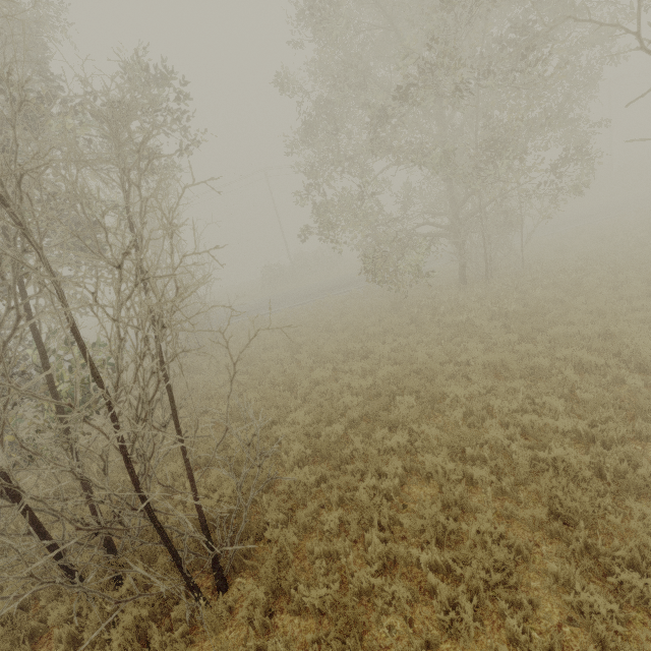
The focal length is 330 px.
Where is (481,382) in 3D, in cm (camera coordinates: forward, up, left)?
(794, -140, -381)

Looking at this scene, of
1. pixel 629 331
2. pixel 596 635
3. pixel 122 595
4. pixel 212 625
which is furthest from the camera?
pixel 629 331

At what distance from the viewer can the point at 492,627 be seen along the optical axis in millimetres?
3799

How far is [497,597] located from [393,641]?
4.40 ft

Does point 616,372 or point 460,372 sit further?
point 460,372

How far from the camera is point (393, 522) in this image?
17.4ft

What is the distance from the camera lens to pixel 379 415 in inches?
316

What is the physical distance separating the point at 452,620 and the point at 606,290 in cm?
1178

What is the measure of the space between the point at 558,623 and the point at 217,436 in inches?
293

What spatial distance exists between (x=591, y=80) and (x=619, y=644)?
1839 cm

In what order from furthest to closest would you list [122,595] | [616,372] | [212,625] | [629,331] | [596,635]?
[629,331]
[616,372]
[122,595]
[212,625]
[596,635]

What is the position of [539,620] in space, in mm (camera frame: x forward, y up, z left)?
(3713, -3371, -2442)

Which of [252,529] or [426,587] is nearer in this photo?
[426,587]

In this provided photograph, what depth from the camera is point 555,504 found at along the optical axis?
4703 millimetres

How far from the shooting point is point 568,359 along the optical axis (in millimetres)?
7863

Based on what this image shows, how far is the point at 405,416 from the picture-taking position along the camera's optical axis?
739cm

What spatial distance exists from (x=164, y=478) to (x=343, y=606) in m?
5.32

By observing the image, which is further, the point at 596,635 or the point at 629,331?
the point at 629,331

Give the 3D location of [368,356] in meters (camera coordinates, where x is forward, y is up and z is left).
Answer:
(11.88, -1.13, -1.58)

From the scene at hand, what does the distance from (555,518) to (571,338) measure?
5.39 metres

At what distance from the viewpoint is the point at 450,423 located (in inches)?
273

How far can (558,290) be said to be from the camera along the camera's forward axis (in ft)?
42.2

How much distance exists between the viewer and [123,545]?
5.68m
